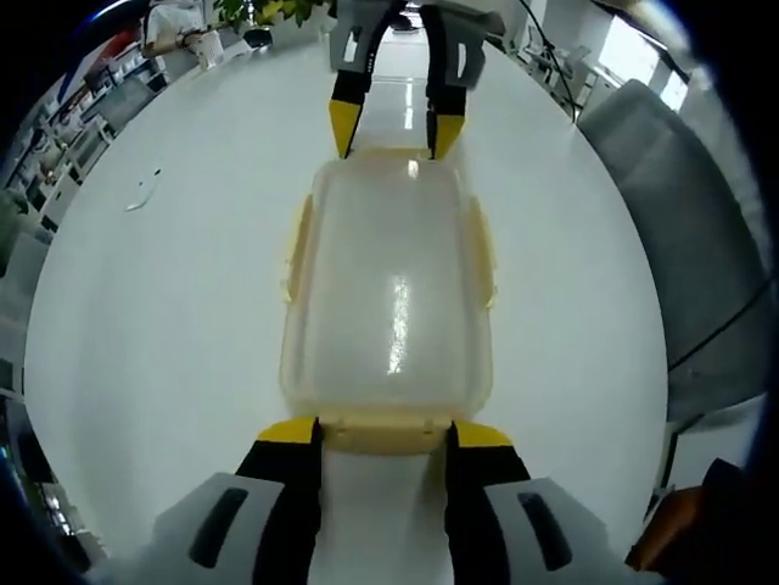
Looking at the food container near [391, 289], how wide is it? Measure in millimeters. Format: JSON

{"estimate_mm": 117}

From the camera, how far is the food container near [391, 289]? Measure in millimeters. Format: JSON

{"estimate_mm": 139}

